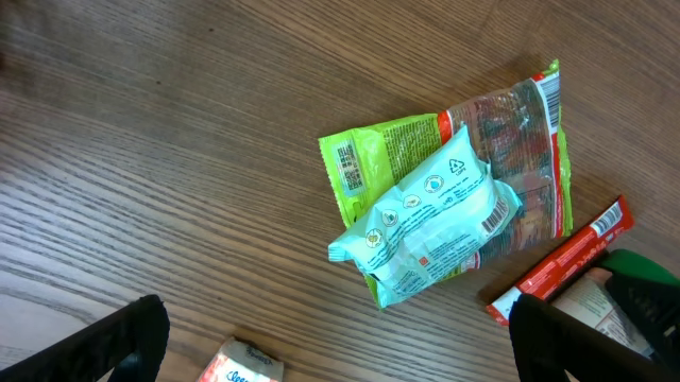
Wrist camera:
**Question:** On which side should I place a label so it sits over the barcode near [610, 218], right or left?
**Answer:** Right

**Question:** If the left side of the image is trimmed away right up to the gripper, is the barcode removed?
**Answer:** No

